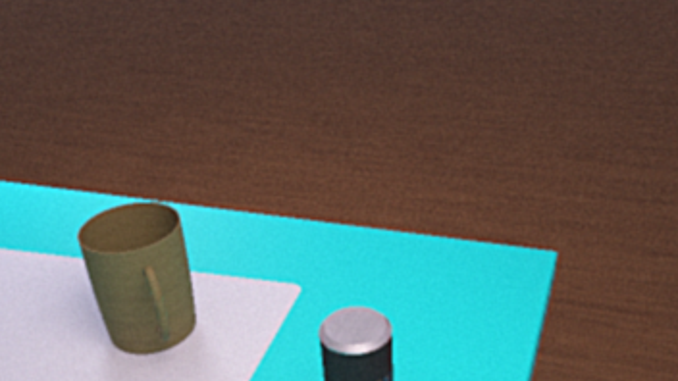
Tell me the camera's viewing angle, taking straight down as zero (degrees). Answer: Approximately 63 deg
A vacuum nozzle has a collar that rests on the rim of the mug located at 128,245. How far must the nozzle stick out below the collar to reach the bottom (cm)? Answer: Approximately 12.0 cm
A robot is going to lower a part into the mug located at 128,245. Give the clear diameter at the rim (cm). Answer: Approximately 9.6 cm
